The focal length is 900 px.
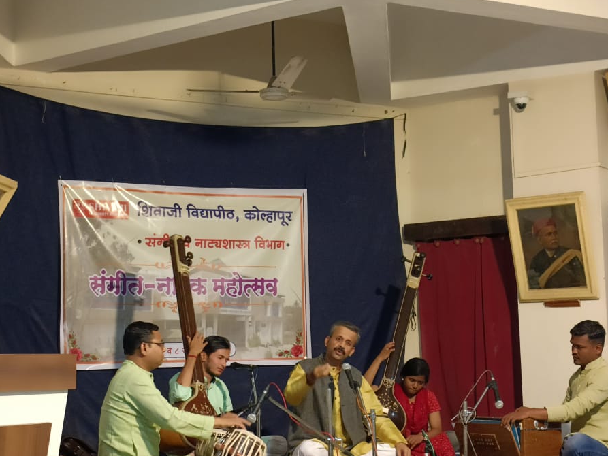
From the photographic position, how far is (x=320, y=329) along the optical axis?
7704mm

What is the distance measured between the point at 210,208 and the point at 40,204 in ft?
4.56

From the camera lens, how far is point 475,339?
7.62 metres

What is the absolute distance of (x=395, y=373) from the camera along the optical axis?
735cm

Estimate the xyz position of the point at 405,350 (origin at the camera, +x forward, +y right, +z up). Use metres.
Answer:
(8.01, 0.90, -1.09)

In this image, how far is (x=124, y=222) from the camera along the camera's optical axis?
7117 mm

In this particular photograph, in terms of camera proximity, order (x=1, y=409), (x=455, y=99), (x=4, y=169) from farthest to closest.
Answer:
(x=455, y=99) > (x=4, y=169) > (x=1, y=409)

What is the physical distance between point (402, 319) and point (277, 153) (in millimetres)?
1780

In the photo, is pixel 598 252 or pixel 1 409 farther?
pixel 598 252

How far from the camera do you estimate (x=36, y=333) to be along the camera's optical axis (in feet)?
21.9

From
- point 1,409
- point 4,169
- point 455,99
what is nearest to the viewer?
point 1,409

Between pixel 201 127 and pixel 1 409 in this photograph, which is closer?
pixel 1 409

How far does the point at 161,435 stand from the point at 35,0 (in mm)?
3210

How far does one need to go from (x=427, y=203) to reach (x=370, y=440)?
2822 mm

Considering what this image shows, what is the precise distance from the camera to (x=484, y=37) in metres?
7.39

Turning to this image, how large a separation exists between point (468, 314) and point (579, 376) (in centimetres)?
182

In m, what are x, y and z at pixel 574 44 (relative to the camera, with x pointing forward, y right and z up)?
(7.00, 2.11, 1.43)

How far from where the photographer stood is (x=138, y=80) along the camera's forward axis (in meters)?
7.36

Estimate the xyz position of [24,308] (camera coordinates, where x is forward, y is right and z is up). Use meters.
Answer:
(6.62, -2.05, -0.59)

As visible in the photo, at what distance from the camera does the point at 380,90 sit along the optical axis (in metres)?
7.71

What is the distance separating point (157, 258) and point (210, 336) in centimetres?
109

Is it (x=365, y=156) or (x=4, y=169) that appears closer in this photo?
(x=4, y=169)

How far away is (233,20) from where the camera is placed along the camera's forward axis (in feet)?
19.7
